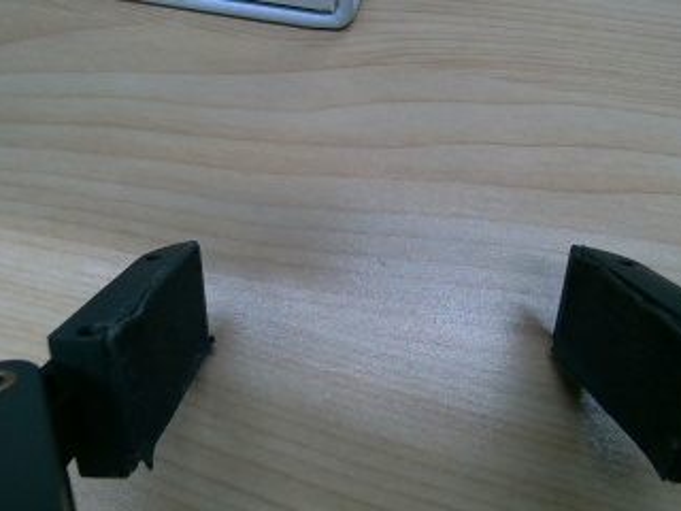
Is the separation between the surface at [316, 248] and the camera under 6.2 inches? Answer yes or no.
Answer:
yes
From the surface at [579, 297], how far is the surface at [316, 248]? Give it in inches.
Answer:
about 2 inches
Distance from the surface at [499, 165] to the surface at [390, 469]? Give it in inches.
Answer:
about 3 inches
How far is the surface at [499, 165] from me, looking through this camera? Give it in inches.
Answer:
about 5 inches
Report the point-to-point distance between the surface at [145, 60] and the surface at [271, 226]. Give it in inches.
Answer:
about 3 inches
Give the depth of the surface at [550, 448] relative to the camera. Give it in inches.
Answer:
about 4 inches
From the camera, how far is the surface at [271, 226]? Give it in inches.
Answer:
about 5 inches
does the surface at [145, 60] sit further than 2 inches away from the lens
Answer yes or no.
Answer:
yes
